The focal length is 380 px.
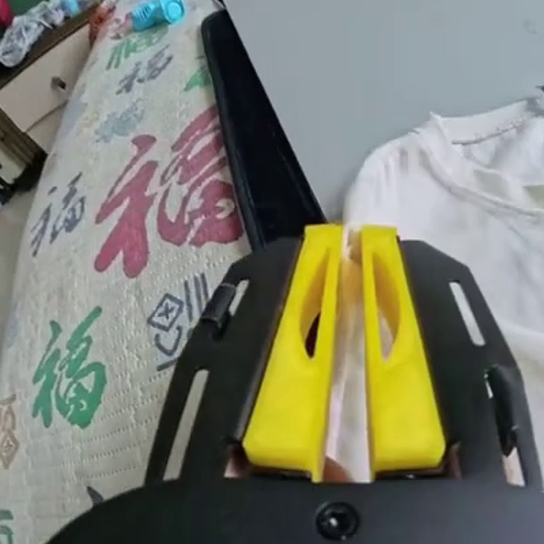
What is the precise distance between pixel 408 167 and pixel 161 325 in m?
0.419

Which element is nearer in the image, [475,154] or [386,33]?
[475,154]

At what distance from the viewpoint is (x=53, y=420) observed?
582 millimetres

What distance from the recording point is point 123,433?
1.679 ft

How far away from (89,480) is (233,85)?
31.34 inches

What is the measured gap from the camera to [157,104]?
939 millimetres

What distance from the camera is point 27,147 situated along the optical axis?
287.6cm

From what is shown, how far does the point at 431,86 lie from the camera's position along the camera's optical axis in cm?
54.1

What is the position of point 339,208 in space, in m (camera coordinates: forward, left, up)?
(0.503, -0.090, 0.085)

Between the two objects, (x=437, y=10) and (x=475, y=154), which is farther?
(x=437, y=10)

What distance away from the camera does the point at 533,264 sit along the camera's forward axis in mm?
344

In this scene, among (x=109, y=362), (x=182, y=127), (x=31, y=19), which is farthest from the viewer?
(x=31, y=19)

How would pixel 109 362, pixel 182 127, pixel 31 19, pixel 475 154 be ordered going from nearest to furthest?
pixel 475 154 → pixel 109 362 → pixel 182 127 → pixel 31 19

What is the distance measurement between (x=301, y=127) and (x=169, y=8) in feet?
3.622

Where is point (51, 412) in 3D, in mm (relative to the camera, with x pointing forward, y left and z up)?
(594, 387, -247)

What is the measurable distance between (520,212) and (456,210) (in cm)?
7.8

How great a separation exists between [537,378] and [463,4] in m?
0.787

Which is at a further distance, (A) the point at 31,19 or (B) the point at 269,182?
(A) the point at 31,19

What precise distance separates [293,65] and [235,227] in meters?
0.405

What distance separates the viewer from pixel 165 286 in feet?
1.974

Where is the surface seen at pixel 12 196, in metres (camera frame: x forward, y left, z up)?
(3.216, 2.513, 0.621)

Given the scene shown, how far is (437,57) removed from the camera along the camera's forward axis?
57.3 centimetres

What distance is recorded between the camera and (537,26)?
0.513 metres
